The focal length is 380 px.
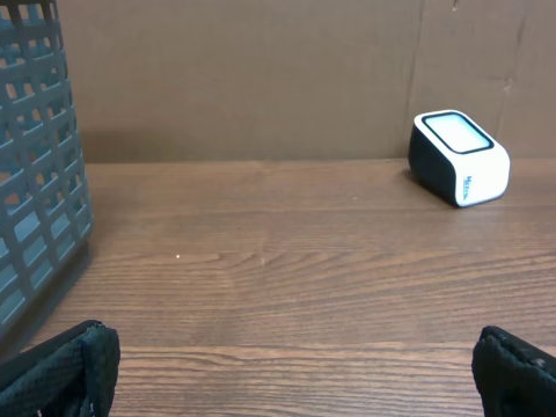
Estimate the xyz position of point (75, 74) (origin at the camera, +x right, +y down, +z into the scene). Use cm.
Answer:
(-31.9, -21.1, 60.2)

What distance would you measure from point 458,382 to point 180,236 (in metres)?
0.31

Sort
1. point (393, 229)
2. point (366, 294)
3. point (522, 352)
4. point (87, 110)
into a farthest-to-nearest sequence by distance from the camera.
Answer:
1. point (87, 110)
2. point (393, 229)
3. point (366, 294)
4. point (522, 352)

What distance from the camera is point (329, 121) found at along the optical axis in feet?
1.97

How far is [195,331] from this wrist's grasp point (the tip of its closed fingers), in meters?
0.24

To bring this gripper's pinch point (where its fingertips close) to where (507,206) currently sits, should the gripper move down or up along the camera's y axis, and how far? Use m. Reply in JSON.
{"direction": "up", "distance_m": 0.036}

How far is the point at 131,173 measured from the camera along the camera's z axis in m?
0.60

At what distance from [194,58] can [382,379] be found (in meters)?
0.51

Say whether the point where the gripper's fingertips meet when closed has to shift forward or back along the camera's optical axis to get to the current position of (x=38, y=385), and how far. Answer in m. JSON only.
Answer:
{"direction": "back", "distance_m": 0.024}

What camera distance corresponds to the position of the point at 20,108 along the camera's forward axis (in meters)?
0.27

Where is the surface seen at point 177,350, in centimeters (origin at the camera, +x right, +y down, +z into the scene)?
(-7.9, 11.3, 30.0)

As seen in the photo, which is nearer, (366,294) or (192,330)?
(192,330)

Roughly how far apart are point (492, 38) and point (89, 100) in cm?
62.4

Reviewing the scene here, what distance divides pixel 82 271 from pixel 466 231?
1.381 feet

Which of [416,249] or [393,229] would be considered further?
[393,229]

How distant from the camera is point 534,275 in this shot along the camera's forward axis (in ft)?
1.17

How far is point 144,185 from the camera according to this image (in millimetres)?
562

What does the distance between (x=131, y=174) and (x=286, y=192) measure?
0.841ft

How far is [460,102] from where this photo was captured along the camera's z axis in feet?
1.86

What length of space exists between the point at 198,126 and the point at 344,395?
1.593ft

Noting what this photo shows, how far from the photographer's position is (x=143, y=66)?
0.59m

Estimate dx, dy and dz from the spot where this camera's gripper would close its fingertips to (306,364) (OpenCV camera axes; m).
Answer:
(0.019, 0.084, 0.189)

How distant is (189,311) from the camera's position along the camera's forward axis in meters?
0.34

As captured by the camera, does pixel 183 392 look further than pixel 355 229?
No

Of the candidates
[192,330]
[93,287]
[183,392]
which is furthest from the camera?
[93,287]

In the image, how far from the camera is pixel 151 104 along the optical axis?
0.61 metres

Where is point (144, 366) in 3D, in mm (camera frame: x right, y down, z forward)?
(-102, 121, 289)
